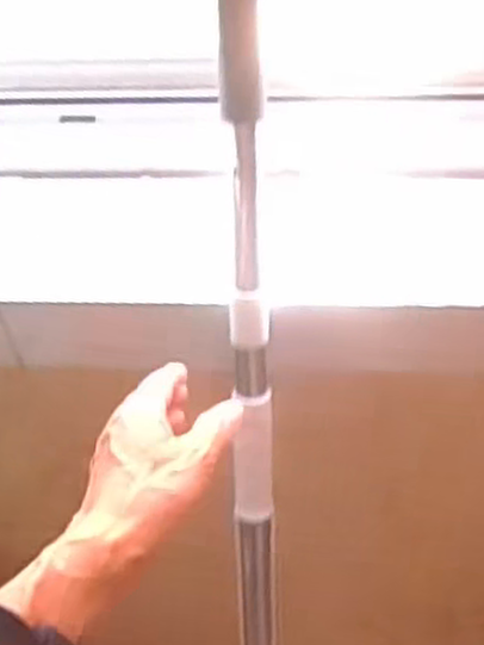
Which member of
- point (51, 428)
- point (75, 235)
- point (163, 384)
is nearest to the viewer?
point (163, 384)

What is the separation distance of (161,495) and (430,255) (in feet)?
1.107

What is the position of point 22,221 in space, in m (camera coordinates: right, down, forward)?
(-0.189, -0.086, 0.809)

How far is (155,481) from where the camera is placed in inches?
19.34

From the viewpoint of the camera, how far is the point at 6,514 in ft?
3.041

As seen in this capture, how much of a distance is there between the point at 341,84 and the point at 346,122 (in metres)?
0.062

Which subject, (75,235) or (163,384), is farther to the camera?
(75,235)

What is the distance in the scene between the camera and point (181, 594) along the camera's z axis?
4.217 ft

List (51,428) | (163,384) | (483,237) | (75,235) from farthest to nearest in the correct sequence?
(51,428) → (75,235) → (483,237) → (163,384)

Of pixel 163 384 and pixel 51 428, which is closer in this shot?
pixel 163 384

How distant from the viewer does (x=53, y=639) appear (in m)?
0.427

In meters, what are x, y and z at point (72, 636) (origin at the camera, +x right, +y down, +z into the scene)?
(-0.083, 0.153, 0.438)

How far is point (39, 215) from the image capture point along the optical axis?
2.660 feet

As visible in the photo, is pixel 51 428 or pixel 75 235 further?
pixel 51 428

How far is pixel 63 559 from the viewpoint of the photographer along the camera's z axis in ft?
1.461

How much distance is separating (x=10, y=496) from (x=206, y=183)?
378 mm

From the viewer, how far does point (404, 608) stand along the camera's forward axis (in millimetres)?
1098

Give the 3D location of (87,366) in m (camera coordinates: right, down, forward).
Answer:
(-0.150, 0.044, 0.900)

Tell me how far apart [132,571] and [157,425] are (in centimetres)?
9.2

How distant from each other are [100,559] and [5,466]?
1.573 ft

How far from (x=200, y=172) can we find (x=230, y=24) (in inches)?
8.82

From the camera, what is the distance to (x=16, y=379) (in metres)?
0.885

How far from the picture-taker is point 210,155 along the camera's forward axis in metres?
0.798
